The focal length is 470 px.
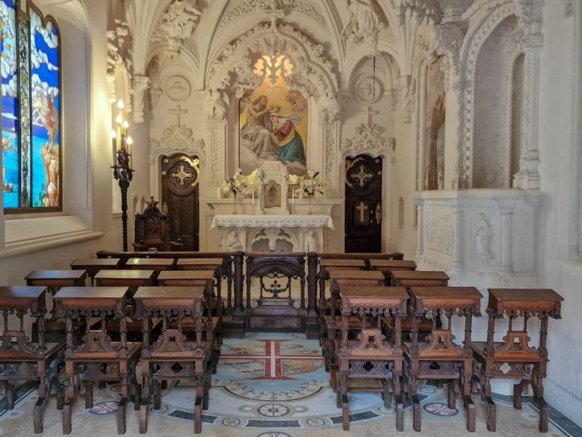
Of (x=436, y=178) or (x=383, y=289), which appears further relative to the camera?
(x=436, y=178)

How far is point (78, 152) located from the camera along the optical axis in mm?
7690

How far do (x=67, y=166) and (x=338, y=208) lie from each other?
693 cm

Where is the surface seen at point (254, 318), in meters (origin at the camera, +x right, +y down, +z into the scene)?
(-0.53, 1.44, 6.80)

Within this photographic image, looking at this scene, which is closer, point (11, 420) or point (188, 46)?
point (11, 420)

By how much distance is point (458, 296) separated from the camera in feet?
13.0

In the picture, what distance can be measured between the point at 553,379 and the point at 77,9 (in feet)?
26.7

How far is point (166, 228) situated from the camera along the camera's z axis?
10418 millimetres

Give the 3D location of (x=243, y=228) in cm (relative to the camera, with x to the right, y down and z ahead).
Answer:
(-110, 22, 1092)

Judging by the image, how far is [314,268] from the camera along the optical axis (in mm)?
6822

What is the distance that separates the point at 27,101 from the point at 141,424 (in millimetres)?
4856

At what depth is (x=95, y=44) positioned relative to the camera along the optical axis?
7.90 meters

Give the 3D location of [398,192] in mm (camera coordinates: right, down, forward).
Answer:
(2744, -672, 12204)

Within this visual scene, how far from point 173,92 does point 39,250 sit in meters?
7.83

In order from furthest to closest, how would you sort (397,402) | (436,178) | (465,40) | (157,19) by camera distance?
(157,19), (436,178), (465,40), (397,402)

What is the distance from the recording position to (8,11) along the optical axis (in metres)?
6.05

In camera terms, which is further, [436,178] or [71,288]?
[436,178]

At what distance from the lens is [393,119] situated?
498 inches

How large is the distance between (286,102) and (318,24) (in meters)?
2.16

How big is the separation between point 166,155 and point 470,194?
9.16 meters

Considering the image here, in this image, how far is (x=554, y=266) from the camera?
15.8 feet

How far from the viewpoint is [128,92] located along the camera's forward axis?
10997mm

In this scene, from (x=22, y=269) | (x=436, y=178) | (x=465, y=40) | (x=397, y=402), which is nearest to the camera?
(x=397, y=402)
